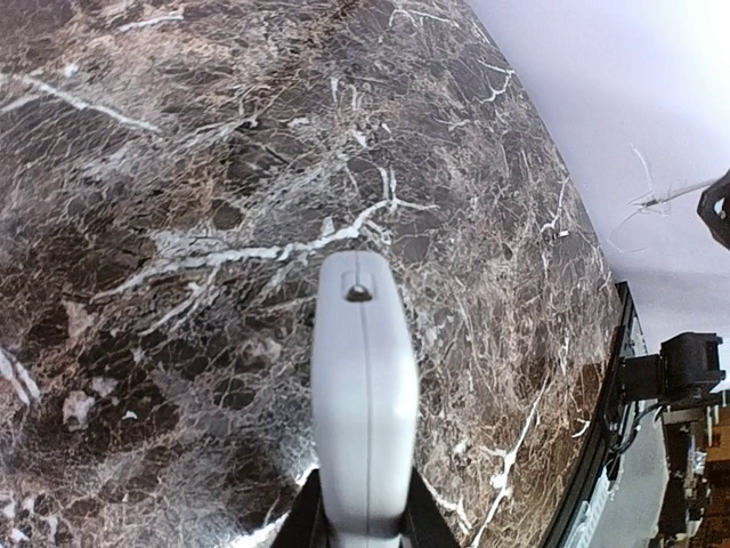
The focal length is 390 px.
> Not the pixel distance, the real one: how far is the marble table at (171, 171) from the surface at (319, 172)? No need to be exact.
About 87 mm.
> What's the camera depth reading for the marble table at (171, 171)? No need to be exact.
About 169 mm.
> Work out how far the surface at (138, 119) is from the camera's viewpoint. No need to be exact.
About 163 mm.
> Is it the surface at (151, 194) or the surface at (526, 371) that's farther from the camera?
The surface at (526, 371).
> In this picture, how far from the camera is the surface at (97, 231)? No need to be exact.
About 143 mm.
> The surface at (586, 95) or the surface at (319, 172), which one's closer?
The surface at (319, 172).
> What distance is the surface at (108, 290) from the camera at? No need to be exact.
About 141 mm.
